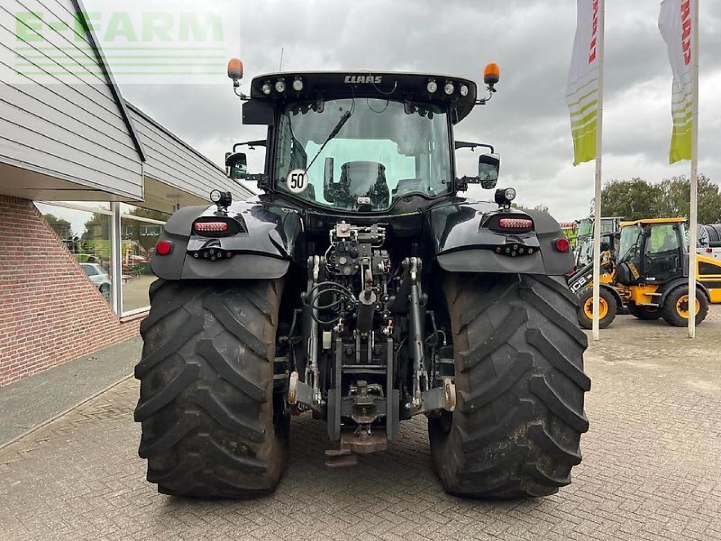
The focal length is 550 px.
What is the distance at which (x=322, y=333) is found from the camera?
128 inches

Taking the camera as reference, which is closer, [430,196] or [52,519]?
[52,519]

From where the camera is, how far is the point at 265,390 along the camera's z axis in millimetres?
2785

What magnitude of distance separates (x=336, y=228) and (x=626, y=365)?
6.23 m

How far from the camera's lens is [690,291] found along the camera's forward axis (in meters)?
10.4

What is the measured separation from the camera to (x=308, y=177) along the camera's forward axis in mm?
3752

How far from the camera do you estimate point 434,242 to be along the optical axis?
3.13 metres

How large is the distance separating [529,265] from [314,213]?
150 cm

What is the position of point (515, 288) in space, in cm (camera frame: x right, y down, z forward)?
(81, 10, 288)

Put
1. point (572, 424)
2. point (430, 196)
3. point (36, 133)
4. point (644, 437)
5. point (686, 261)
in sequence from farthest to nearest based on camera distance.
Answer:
point (686, 261) > point (36, 133) > point (644, 437) > point (430, 196) > point (572, 424)

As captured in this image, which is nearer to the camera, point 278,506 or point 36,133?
point 278,506

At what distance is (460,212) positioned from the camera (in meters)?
3.24

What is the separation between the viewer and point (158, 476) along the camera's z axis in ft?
9.44

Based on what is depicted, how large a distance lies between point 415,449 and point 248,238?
2.11m

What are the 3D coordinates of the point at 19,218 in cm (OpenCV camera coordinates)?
(-454, -69, 730)

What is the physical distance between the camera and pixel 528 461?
2785 millimetres

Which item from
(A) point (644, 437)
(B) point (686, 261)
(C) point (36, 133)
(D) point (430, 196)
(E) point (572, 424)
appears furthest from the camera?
(B) point (686, 261)

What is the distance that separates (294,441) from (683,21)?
10.6 metres

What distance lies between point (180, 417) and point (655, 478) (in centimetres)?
309

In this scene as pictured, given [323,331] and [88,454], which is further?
[88,454]

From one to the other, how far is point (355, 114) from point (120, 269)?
26.8 ft

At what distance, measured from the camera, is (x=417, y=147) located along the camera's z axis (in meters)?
3.81

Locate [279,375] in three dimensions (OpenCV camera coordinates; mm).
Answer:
(-462, 600, 3127)
